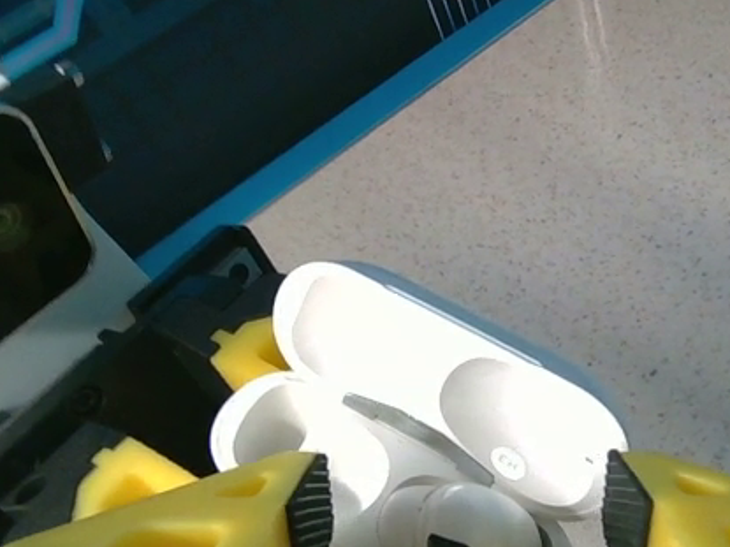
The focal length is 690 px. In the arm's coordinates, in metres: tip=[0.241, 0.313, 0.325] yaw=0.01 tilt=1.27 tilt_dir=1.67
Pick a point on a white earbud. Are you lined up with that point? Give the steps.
White earbud: pixel (451, 530)
Going straight down, the gripper lands at: (475, 500)
Gap right in the picture ≈ -0.003 m
Gap up in the picture ≈ -0.004 m
Picture right, in the arm's axes = (cos(yaw), sin(yaw)) = (cos(0.01), sin(0.01)) = (1.000, 0.010)
Picture up, in the arm's axes = (-sin(yaw), cos(yaw)) = (-0.010, 1.000)
Move = gap right × picture right + gap up × picture up = -0.003 × (1.000, 0.010) + (-0.004) × (-0.010, 1.000) = (-0.003, -0.004) m
Target = tip + move = (0.241, 0.313) + (-0.003, -0.004) = (0.238, 0.309) m
Length of the move = √((-0.003)² + (-0.004)²) = 0.005 m
Lined up (within 0.02 m)? 0.005 < 0.02, so yes
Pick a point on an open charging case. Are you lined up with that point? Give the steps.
Open charging case: pixel (270, 424)
Going straight down, the gripper lands at: (475, 500)
Gap right in the picture ≈ -0.033 m
Gap up in the picture ≈ 0.015 m
Picture right, in the arm's axes = (cos(yaw), sin(yaw)) = (cos(0.01), sin(0.01)) = (1.000, 0.010)
Picture up, in the arm's axes = (-sin(yaw), cos(yaw)) = (-0.010, 1.000)
Move = gap right × picture right + gap up × picture up = -0.033 × (1.000, 0.010) + 0.015 × (-0.010, 1.000) = (-0.033, 0.015) m
Target = tip + move = (0.241, 0.313) + (-0.033, 0.015) = (0.208, 0.328) m
Length of the move = √((-0.033)² + 0.015²) = 0.036 m
Lined up (within 0.02 m)? 0.036 ≥ 0.02, so no
